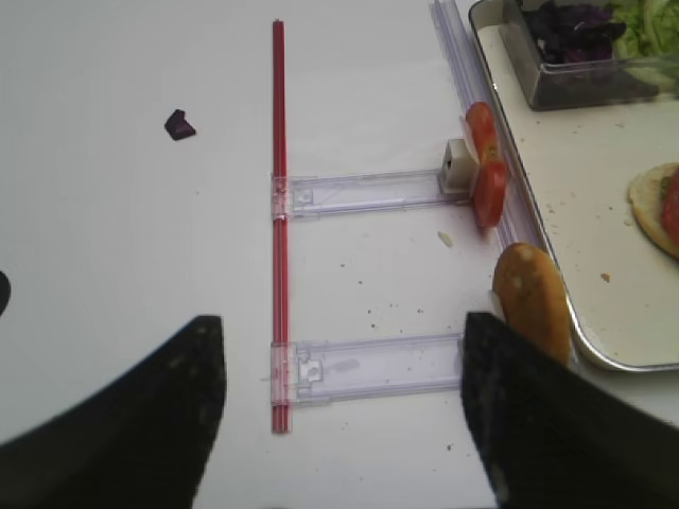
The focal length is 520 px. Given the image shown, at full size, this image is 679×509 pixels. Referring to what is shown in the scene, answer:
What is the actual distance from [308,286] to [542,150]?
0.728 ft

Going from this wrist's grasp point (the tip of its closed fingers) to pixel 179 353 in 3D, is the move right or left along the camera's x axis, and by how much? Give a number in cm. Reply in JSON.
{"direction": "left", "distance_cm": 3.1}

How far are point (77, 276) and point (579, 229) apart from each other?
36.5 cm

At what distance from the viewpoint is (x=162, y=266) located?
0.380m

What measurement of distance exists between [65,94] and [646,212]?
0.501 meters

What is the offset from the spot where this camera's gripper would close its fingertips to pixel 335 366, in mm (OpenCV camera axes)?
(-4, 60, 213)

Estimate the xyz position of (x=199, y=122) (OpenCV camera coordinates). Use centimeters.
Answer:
(-12.4, -9.5, 46.1)

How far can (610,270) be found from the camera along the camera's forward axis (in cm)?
36.1

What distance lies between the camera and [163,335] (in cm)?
35.1

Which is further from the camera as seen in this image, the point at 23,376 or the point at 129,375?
the point at 23,376

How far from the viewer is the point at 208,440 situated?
107mm

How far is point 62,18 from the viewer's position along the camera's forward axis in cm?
55.6

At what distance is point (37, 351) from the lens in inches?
13.71

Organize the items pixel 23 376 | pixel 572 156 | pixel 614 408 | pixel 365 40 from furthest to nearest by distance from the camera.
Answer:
pixel 365 40 → pixel 572 156 → pixel 23 376 → pixel 614 408

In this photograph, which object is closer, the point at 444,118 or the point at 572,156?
the point at 572,156

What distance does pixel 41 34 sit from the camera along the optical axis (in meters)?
0.542

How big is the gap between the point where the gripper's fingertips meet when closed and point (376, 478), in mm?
210

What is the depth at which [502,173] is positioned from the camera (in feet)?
1.126

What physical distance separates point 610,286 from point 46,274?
1.305ft

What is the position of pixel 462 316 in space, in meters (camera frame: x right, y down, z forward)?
(0.081, 0.059, 0.349)

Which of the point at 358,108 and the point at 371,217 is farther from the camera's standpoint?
the point at 358,108

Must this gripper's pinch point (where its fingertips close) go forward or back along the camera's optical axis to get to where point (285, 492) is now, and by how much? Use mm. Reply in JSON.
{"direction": "forward", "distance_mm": 174}

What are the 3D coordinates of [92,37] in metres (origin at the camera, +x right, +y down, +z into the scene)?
(-0.253, -0.196, 0.534)

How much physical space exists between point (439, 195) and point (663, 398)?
0.195 metres

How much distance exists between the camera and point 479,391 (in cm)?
10.7

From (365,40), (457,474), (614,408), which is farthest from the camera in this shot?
(365,40)

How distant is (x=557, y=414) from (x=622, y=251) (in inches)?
13.30
